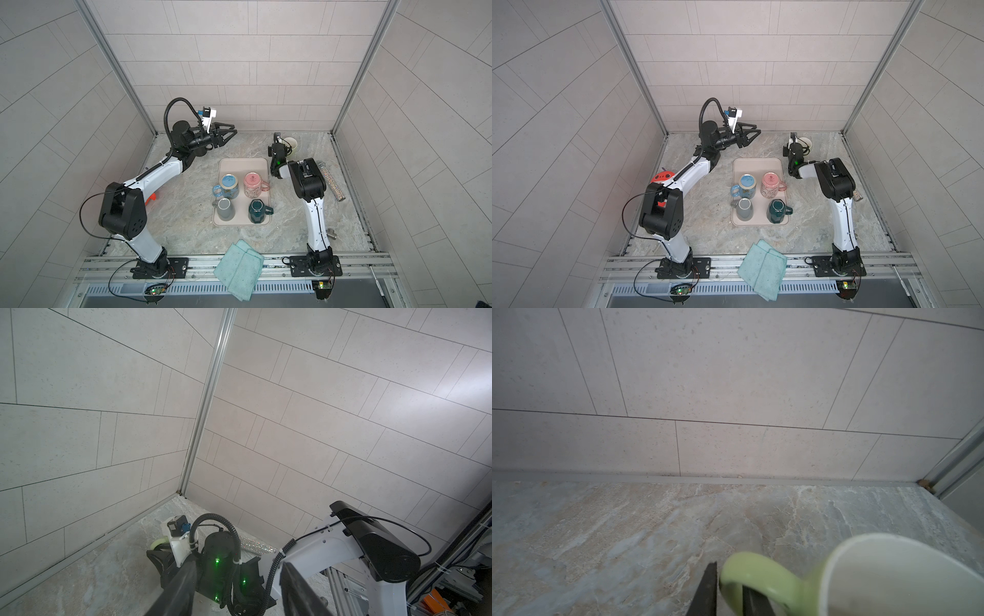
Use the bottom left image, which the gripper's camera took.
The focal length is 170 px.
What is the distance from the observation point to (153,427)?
0.51 meters

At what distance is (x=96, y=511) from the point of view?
445mm

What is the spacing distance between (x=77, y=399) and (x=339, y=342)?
72.1 centimetres

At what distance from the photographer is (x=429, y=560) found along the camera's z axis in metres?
0.62

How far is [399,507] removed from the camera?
2.011 ft

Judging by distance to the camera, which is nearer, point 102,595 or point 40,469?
point 40,469

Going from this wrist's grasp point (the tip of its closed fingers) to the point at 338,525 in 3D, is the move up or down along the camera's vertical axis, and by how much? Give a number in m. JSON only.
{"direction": "down", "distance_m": 0.042}

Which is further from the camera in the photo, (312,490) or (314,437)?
(312,490)

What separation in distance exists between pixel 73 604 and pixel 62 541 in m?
0.14

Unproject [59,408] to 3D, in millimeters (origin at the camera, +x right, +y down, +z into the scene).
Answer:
(-307, -98, 294)

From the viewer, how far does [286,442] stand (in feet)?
2.19

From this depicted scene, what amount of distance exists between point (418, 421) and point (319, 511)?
41.9cm

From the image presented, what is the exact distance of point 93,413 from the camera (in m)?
0.35

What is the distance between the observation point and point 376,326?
20.77 inches

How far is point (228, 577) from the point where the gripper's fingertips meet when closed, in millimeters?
277

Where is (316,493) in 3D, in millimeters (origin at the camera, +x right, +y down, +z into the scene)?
(309, 90, 680)

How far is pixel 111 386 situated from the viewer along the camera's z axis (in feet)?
1.16

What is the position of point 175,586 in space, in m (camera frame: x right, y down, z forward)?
(-0.027, 0.046, 0.073)

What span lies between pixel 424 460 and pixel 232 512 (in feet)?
2.36

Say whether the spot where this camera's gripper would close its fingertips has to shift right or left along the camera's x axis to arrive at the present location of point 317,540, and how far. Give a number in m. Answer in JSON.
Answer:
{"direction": "right", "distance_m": 0.141}

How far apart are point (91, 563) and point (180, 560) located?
23.0 centimetres

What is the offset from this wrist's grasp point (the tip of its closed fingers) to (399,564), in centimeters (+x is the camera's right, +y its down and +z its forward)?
(24.7, 8.5, 16.7)

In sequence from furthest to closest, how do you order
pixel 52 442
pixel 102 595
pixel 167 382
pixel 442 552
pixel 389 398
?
pixel 442 552
pixel 389 398
pixel 167 382
pixel 102 595
pixel 52 442

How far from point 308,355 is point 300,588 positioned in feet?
2.28

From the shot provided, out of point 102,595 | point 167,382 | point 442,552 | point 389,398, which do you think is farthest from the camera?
point 442,552

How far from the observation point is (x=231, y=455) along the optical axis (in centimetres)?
74.1

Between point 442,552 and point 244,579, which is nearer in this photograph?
point 244,579
